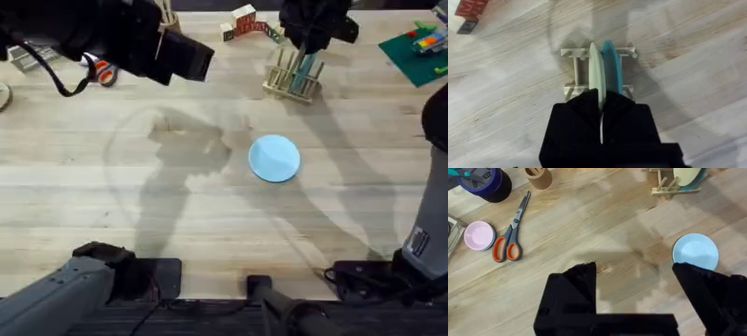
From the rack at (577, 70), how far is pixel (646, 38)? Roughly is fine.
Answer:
roughly 13 cm
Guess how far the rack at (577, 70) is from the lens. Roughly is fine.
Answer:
roughly 30 cm
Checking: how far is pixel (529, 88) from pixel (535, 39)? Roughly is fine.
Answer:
roughly 9 cm
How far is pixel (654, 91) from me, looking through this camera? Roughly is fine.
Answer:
roughly 33 cm
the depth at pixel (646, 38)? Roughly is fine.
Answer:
roughly 30 cm
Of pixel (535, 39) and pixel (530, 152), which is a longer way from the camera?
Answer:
pixel (530, 152)
